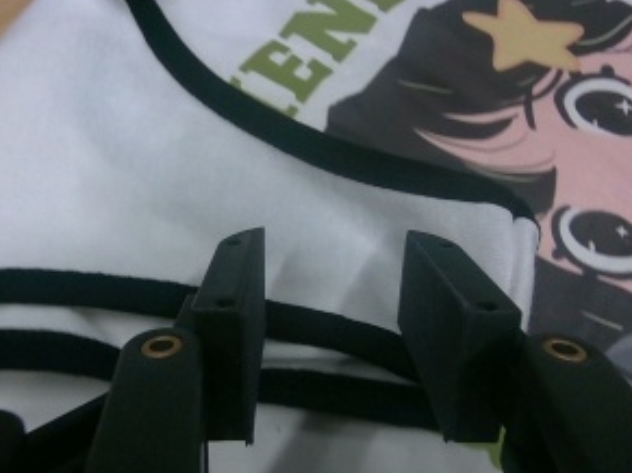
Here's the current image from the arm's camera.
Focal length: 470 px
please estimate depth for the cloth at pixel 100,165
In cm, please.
10.9 centimetres
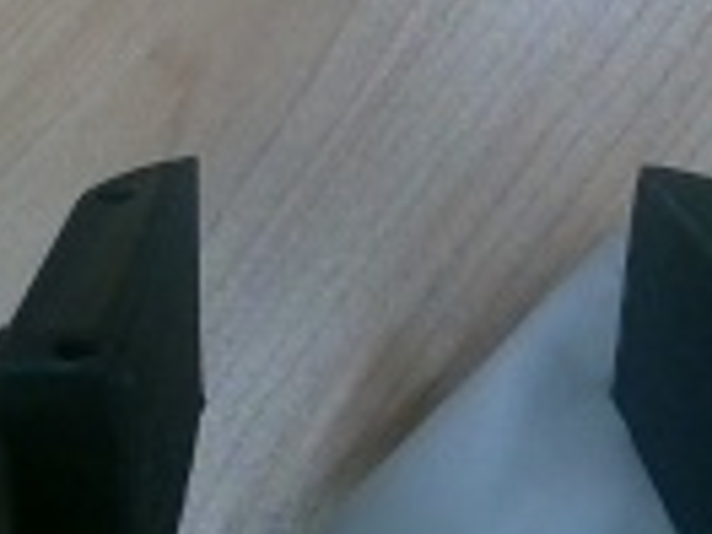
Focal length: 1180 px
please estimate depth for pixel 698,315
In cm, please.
8.7 centimetres
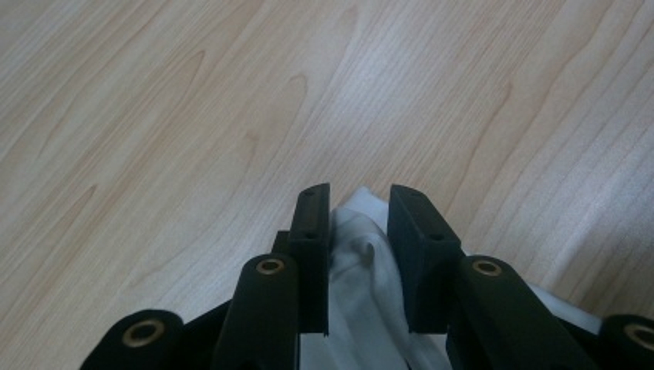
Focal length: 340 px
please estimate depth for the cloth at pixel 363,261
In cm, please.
10.1 centimetres
